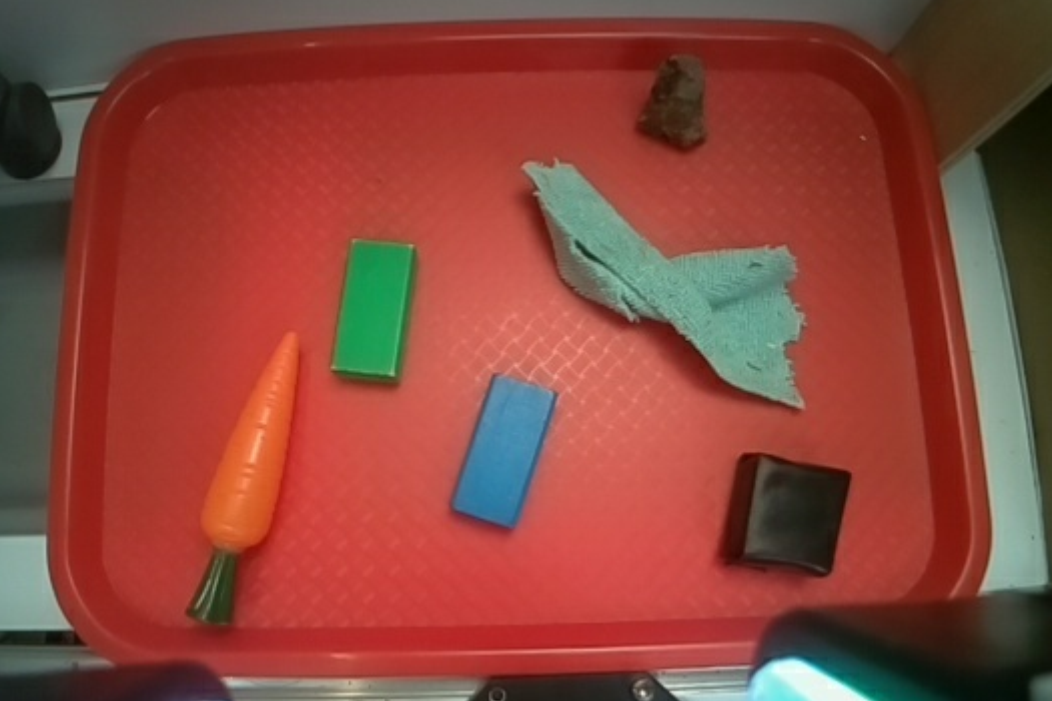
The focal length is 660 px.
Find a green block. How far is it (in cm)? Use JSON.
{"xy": [375, 309], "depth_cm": 29.1}
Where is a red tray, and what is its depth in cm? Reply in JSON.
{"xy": [497, 635], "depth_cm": 28.3}
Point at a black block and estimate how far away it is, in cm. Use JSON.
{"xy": [790, 513], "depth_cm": 27.4}
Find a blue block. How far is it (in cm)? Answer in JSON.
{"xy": [505, 449], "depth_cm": 28.3}
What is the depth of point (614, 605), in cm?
29.1
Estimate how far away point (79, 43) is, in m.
0.303
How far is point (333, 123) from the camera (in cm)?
31.7
